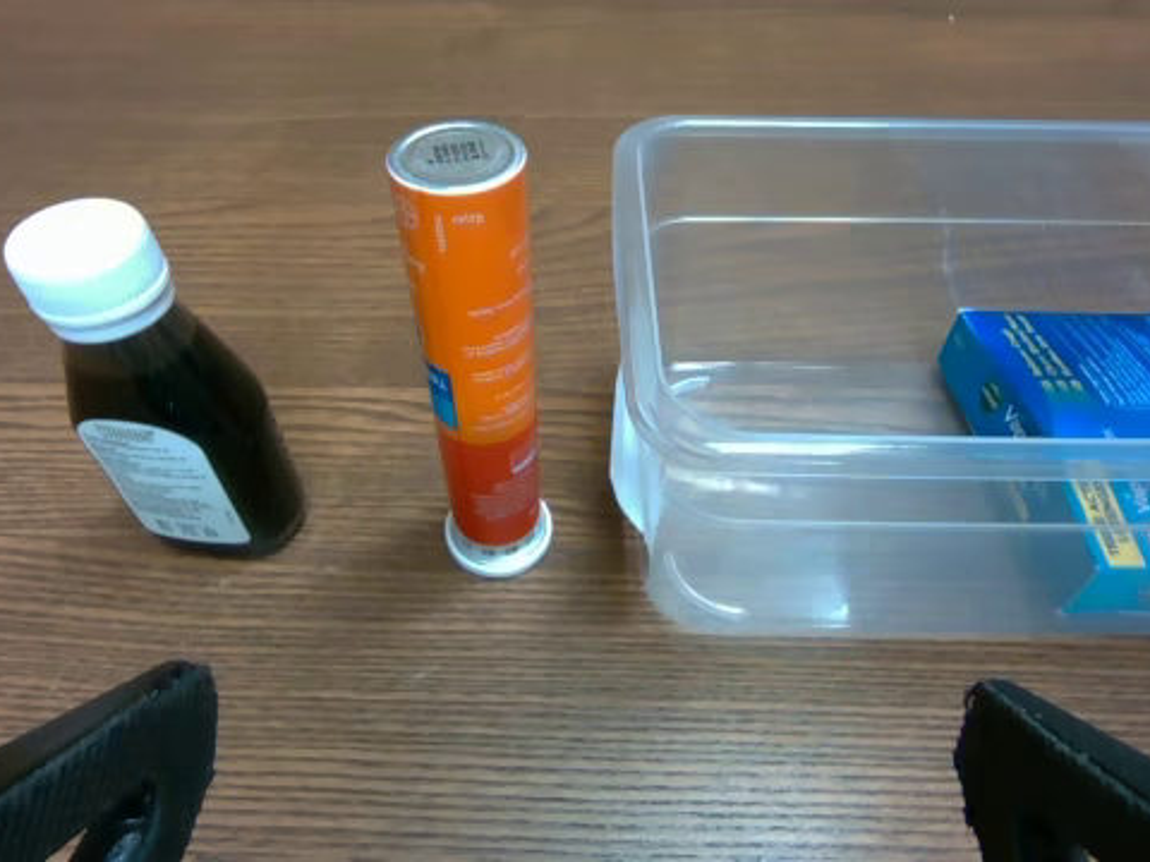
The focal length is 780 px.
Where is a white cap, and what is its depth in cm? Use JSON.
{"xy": [85, 255], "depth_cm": 16.9}
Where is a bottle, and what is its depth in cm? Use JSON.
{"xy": [176, 427], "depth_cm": 20.0}
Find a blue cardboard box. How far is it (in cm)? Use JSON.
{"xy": [1052, 374], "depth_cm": 25.7}
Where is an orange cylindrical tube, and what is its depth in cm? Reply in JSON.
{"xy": [456, 164], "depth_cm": 14.9}
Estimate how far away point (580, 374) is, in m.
0.304
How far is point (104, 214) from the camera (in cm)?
17.8
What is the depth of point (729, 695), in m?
0.221
